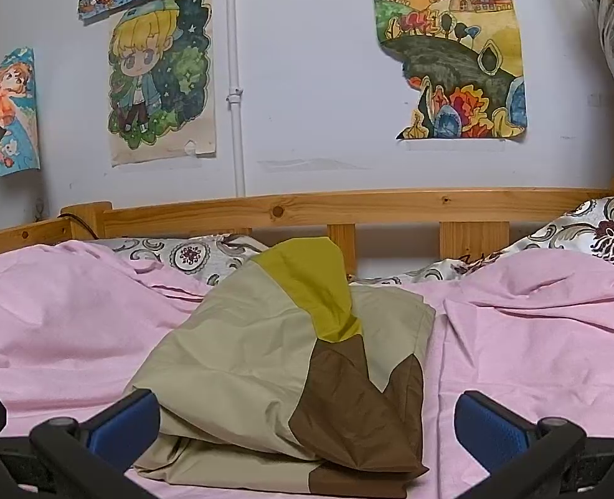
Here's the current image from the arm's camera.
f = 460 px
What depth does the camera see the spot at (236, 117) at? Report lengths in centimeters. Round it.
approximately 88 centimeters
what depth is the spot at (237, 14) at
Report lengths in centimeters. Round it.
approximately 85 centimeters
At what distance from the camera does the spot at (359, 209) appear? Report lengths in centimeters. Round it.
approximately 78 centimeters
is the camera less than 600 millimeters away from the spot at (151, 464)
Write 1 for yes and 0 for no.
1
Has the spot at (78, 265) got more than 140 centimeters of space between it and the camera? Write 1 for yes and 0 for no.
0
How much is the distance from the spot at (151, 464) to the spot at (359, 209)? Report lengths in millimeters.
approximately 542 millimeters
